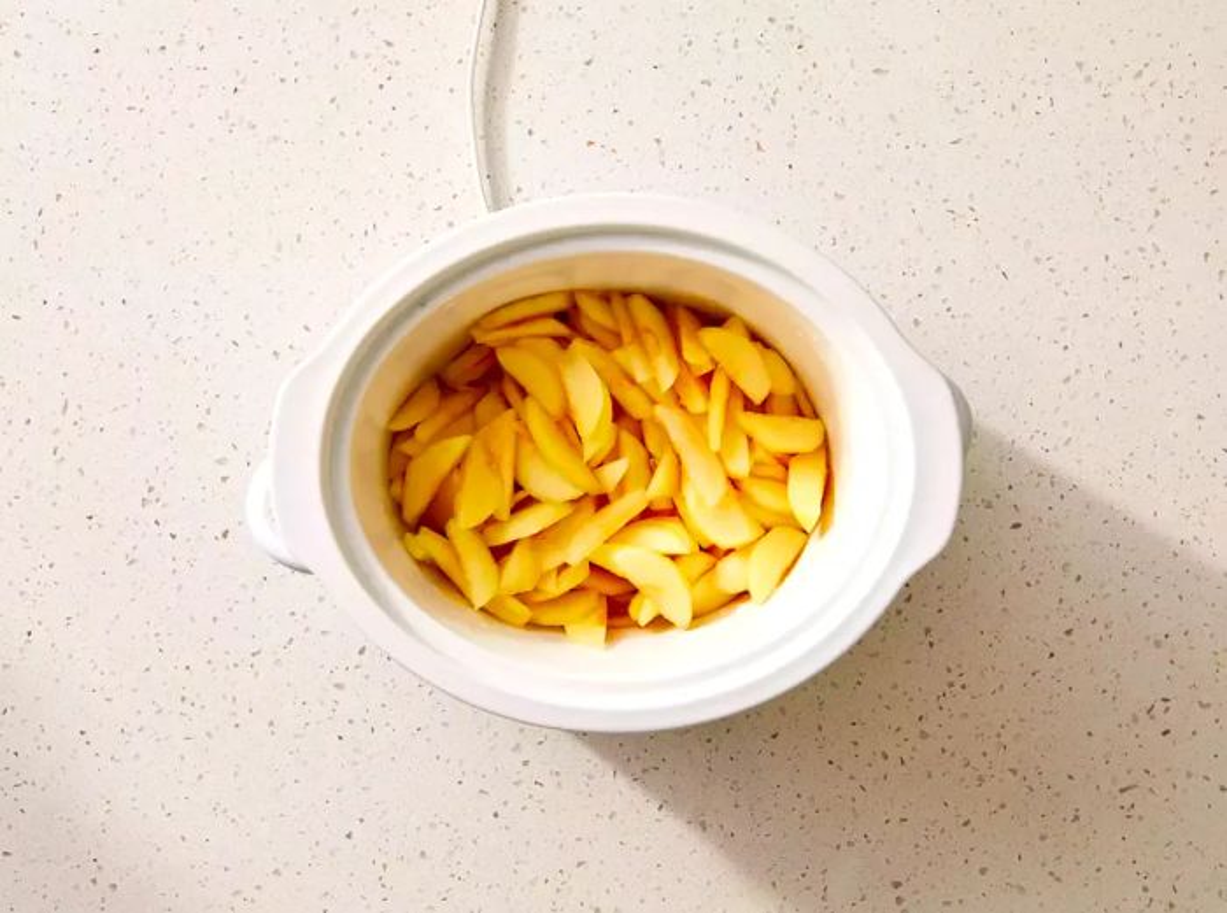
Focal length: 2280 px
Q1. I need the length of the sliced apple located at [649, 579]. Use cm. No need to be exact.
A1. 7cm.

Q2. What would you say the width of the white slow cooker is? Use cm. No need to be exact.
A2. 40cm.

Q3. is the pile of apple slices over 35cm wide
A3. No.

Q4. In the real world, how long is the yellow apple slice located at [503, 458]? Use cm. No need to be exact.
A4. 6cm.

